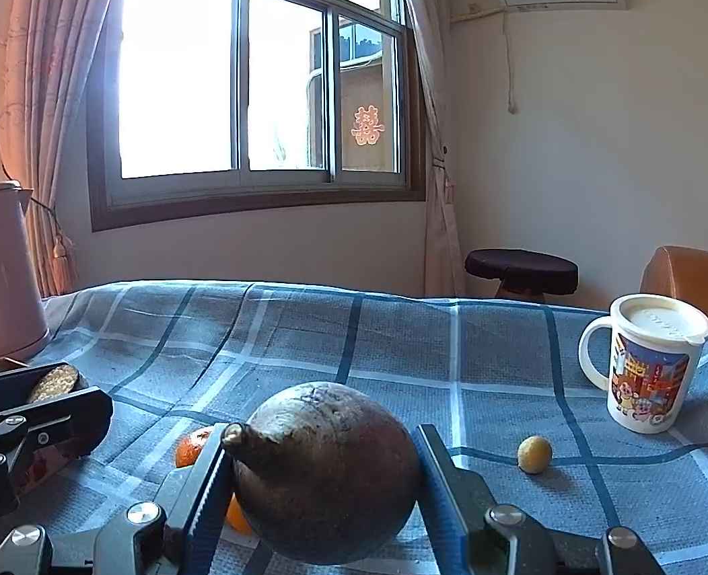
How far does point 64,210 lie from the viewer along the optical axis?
983mm

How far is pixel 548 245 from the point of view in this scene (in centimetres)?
226.1

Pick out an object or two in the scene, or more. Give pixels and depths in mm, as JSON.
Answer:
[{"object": "large purple passion fruit", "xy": [327, 472], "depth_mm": 85}]

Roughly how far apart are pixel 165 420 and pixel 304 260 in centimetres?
151.6

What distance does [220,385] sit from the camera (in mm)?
349

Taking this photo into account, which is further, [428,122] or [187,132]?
[428,122]

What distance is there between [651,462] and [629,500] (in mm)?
57

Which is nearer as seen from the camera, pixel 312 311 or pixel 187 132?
pixel 312 311

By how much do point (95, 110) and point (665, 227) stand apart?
261.0cm

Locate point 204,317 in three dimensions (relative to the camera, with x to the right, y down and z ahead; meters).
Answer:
(-0.170, 0.032, 0.450)

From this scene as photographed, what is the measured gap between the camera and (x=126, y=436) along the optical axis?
0.27 metres

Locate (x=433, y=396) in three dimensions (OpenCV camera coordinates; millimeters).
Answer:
(71, 95, 351)

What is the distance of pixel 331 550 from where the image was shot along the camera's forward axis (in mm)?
83

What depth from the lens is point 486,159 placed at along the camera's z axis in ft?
7.91

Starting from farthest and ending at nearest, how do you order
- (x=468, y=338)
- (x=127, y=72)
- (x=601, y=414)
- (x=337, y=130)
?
(x=337, y=130) > (x=127, y=72) > (x=468, y=338) > (x=601, y=414)

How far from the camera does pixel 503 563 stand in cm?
6.0

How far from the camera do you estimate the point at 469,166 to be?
2.49 m

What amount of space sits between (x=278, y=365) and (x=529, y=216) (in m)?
2.28
